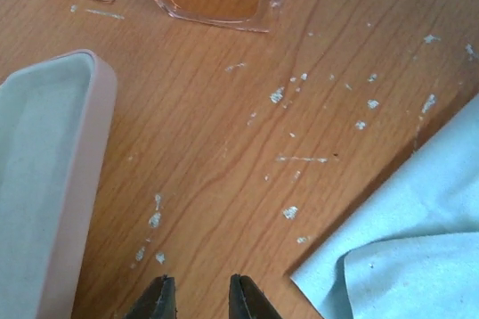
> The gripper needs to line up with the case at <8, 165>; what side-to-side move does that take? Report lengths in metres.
Around 0.090 metres left.
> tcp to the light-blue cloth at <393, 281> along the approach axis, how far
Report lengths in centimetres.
2.8 centimetres more.
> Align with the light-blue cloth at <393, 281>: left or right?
right
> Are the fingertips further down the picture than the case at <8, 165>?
Yes.
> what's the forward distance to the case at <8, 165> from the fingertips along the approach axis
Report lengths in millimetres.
Around 75 millimetres to go.
